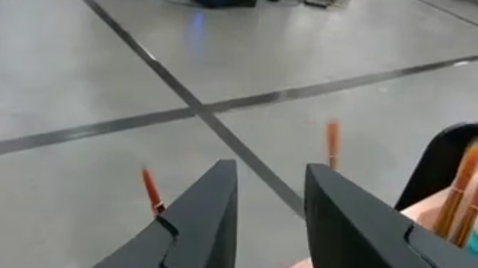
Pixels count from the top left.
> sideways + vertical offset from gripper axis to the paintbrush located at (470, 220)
Right: 103 mm and down: 67 mm
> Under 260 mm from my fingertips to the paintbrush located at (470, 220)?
Yes
